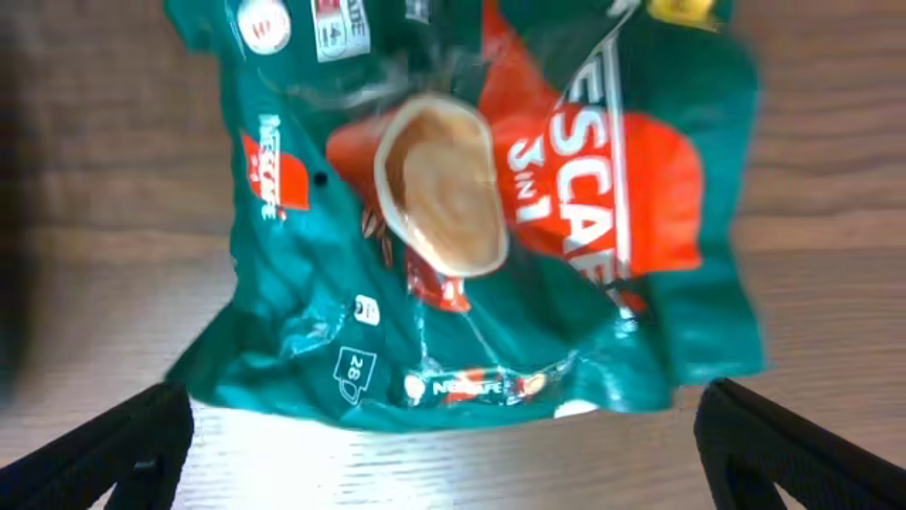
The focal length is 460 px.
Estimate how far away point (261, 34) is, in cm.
13.3
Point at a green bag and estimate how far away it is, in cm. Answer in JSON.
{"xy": [375, 333], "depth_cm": 16.8}
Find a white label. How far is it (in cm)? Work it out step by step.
Location: (334, 37)
Endpoints: (315, 31), (369, 25)
Size in the image = √((369 - 315)² + (31 - 25)²) = 54 px
True size ≈ 1.6 cm
Depth = focal length × true size / size in the image = 460 × 1.6 / 54 = 13.6 cm
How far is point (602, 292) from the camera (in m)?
0.172
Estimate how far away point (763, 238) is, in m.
0.231
